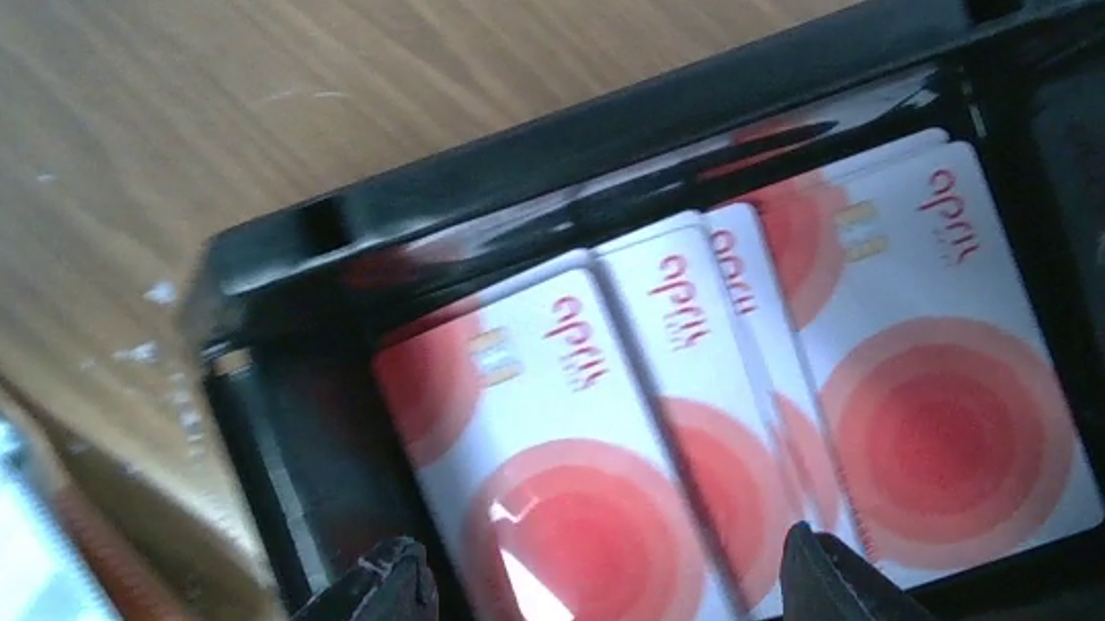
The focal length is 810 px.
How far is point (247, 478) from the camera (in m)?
0.15
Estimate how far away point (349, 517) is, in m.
0.15
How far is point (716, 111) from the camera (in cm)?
10.4
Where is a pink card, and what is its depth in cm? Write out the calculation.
Location: (546, 474)
Endpoints: (444, 546), (665, 453)
Span in pixels = √((665 − 444)² + (546 − 453)²) = 240 px
Physical span ≈ 5.4 cm
Distance from the camera = focal length × physical span / span in pixels = 810 × 5.4 / 240 = 18.2 cm
